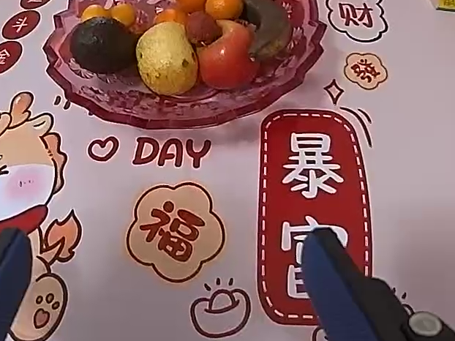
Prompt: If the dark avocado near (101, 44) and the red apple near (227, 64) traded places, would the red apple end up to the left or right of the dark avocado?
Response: left

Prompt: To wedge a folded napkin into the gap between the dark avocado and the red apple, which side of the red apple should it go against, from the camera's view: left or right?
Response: left

